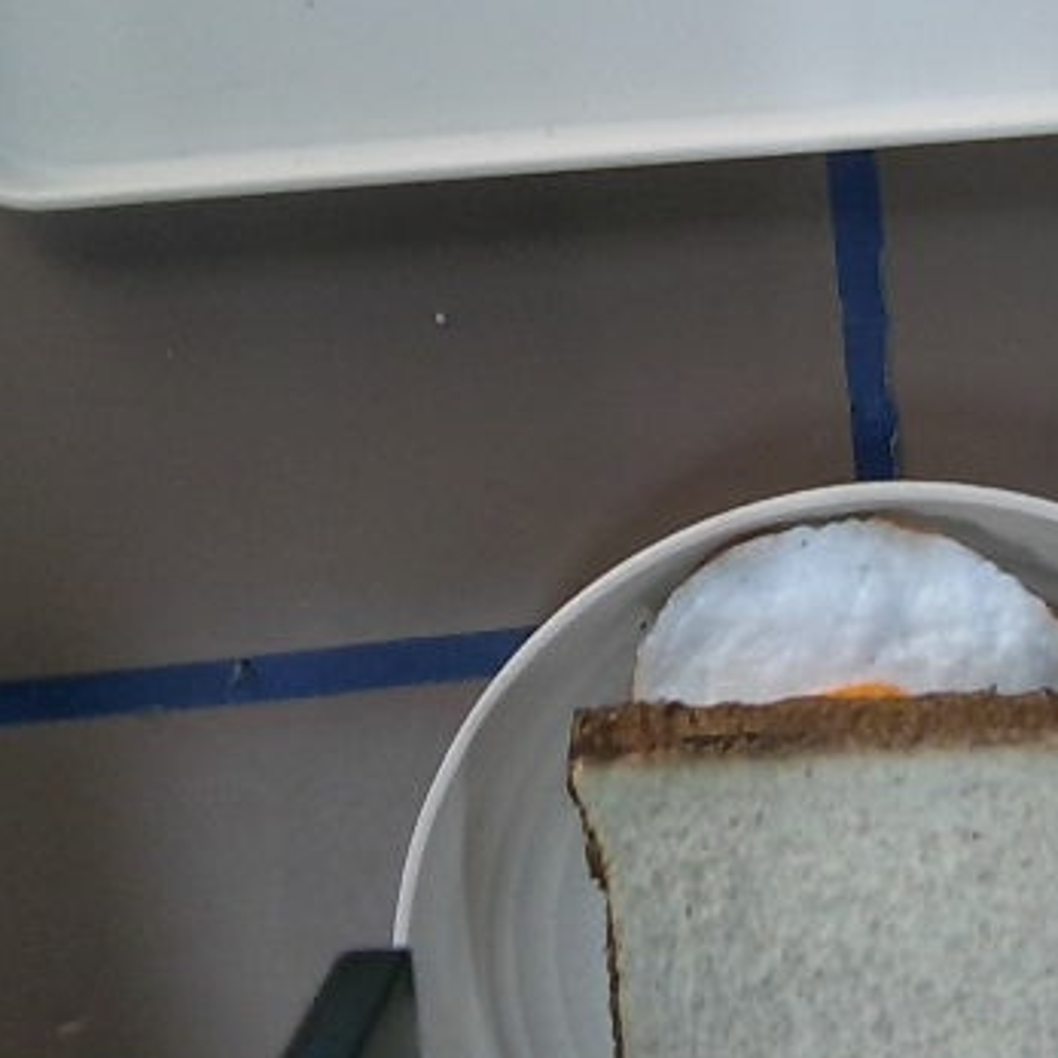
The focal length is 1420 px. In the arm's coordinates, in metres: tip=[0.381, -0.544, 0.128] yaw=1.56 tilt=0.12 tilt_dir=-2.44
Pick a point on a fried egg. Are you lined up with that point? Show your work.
Fried egg: at (867, 605)
Spot straight below the gripper: (843, 785)
Gap right in the picture ≈ 0.005 m
Gap up in the picture ≈ 0.028 m
Picture right, in the arm's axes = (cos(yaw), sin(yaw)) = (cos(1.56), sin(1.56)) = (0.011, 1.000)
Picture up, in the arm's axes = (-sin(yaw), cos(yaw)) = (-1.000, 0.011)
Move = gap right × picture right + gap up × picture up = 0.005 × (0.011, 1.000) + 0.028 × (-1.000, 0.011) = (-0.028, 0.005) m
Target = tip + move = (0.381, -0.544) + (-0.028, 0.005) = (0.353, -0.539) m
Distance to move = √((-0.028)² + 0.005²) = 0.028 m
Lined up (within 0.02 m)? 0.028 ≥ 0.02, so no
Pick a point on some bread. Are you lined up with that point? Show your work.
Bread: at (900, 946)
Spot straight below the gripper: (843, 785)
Gap right in the picture ≈ 0.009 m
Gap up in the picture ≈ -0.031 m
Picture right, in the arm's axes = (cos(yaw), sin(yaw)) = (cos(1.56), sin(1.56)) = (0.011, 1.000)
Picture up, in the arm's axes = (-sin(yaw), cos(yaw)) = (-1.000, 0.011)
Move = gap right × picture right + gap up × picture up = 0.009 × (0.011, 1.000) + (-0.031) × (-1.000, 0.011) = (0.031, 0.009) m
Target = tip + move = (0.381, -0.544) + (0.031, 0.009) = (0.412, -0.535) m
Distance to move = √(0.031² + 0.009²) = 0.032 m
Lined up (within 0.02 m)? 0.032 ≥ 0.02, so no
